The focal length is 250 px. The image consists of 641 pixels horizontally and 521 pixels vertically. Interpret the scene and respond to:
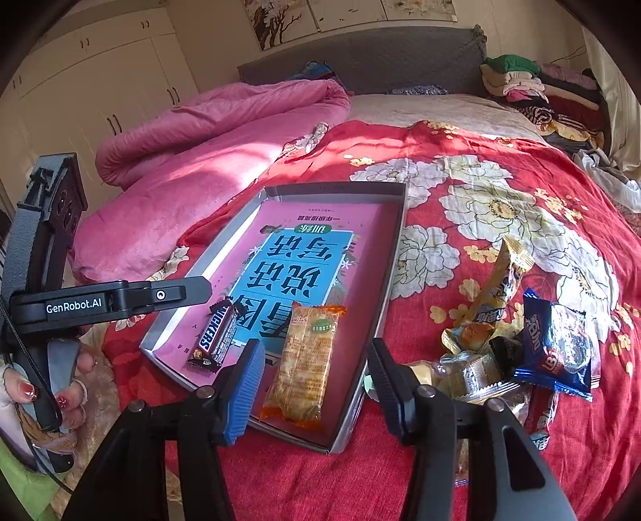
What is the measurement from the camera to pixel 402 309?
0.205 metres

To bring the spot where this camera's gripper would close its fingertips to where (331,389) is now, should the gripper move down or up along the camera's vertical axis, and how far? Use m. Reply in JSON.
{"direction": "down", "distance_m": 0.045}

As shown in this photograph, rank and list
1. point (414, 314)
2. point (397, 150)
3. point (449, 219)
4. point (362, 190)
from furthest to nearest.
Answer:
point (397, 150)
point (362, 190)
point (449, 219)
point (414, 314)

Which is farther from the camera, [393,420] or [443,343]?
[443,343]

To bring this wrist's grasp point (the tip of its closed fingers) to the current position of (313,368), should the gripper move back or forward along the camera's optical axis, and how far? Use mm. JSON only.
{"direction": "forward", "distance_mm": 33}

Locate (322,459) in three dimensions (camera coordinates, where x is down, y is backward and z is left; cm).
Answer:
(12.5, -13.9, -0.3)

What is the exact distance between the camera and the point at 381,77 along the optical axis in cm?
134.5

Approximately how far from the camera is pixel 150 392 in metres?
0.199

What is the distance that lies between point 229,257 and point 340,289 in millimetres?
168

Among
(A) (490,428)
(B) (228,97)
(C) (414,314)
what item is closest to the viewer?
(A) (490,428)

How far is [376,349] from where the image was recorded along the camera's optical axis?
0.105 metres

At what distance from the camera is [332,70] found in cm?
142.4

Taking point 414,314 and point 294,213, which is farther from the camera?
point 294,213

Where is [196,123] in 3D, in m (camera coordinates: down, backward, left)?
(-0.489, -0.581, 0.377)

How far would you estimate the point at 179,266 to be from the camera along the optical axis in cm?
36.1

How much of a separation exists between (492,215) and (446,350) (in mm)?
200

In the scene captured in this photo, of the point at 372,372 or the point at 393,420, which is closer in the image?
the point at 393,420

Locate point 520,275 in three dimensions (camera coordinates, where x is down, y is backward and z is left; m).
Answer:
(-0.004, -0.148, -0.164)

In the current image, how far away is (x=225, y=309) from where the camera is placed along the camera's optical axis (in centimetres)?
22.8

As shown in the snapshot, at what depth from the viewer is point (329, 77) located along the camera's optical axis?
143.6 cm

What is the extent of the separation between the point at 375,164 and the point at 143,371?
48.3 cm

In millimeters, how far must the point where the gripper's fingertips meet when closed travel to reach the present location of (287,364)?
49

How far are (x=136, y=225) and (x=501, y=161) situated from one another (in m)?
0.677

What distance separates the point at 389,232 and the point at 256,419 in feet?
0.756

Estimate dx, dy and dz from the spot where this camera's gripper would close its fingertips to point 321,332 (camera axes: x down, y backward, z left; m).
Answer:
(0.002, -0.052, -0.002)

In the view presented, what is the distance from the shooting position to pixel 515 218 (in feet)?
0.747

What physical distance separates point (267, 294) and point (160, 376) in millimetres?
152
